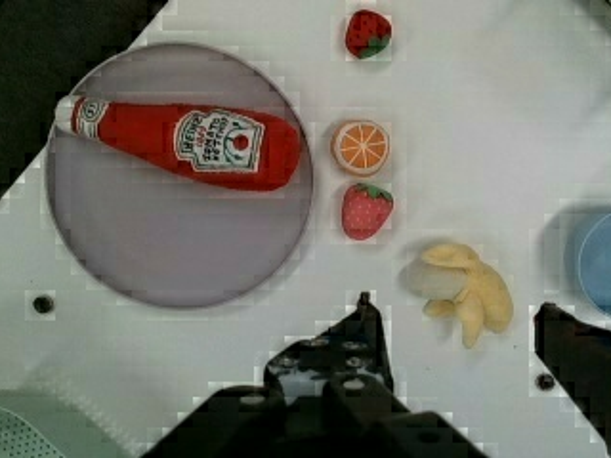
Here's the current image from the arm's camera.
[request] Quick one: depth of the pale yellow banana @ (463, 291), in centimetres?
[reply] roughly 57.9cm
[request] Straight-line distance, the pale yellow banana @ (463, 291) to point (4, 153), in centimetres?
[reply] roughly 119.0cm
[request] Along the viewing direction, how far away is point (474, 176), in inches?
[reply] roughly 23.3in
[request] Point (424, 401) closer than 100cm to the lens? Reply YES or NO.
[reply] YES
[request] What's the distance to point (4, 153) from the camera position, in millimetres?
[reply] roughly 1391mm
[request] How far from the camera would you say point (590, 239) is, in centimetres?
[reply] roughly 58.6cm
